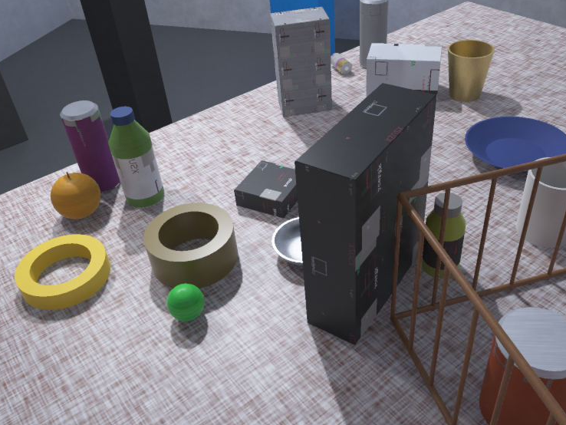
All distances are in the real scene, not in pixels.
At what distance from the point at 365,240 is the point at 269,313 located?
0.582 ft

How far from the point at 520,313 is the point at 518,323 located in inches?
0.47

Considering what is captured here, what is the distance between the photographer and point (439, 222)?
0.642 metres

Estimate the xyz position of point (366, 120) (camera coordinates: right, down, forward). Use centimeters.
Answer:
(8.1, -8.9, 55.5)

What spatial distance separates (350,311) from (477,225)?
0.263m

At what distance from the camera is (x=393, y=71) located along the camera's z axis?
1002 millimetres

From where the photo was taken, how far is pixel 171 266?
0.682 metres

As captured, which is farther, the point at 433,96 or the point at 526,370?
the point at 433,96

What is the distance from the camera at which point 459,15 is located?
4.321ft

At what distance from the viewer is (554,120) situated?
93.9 centimetres

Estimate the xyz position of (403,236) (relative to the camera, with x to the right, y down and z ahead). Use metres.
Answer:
(0.135, 0.027, 0.641)

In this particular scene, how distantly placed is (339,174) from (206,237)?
12.93 inches

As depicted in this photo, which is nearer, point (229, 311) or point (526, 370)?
point (526, 370)

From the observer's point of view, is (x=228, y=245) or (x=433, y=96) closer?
(x=433, y=96)

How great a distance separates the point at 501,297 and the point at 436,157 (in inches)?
11.46

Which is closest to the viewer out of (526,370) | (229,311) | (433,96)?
(526,370)

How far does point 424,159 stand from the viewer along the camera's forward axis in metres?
0.616

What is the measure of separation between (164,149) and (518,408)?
678 mm

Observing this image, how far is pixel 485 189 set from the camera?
2.666 ft

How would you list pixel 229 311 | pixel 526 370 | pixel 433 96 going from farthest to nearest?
pixel 229 311 → pixel 433 96 → pixel 526 370

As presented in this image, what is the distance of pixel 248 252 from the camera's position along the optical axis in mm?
748

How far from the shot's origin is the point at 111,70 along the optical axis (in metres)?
2.147

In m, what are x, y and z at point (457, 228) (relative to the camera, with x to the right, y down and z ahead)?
(0.195, 0.018, 0.641)
